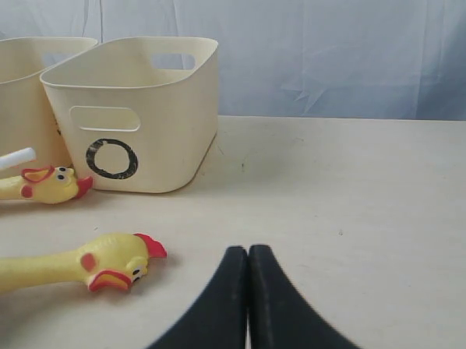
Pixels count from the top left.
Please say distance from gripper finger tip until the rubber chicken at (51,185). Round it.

40 cm

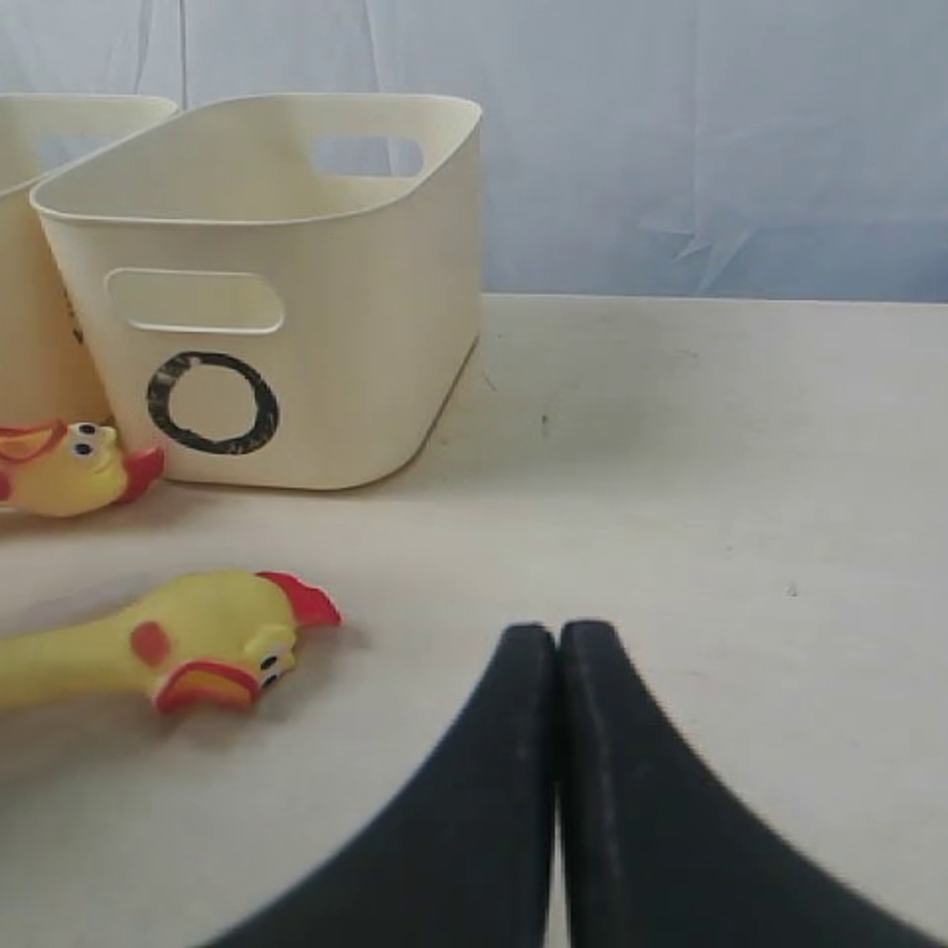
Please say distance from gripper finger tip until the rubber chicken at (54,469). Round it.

40 cm

